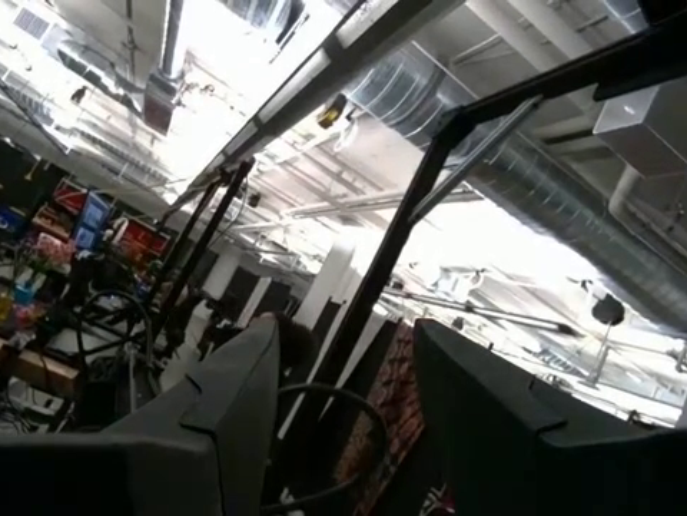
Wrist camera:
**Checking: how far is the point at (335, 73) from my camera right now? Round it.**
6 ft

**Could you estimate how far the point at (236, 136) is from the camera? Round it.**
11 ft

**How far from the point at (252, 53) is the point at (580, 357)? Round it.**
13 ft

**Find the depth of the point at (391, 330). Round it.**
11 ft

**Tell me the distance between the camera and the point at (580, 357). Round it.**
15 ft

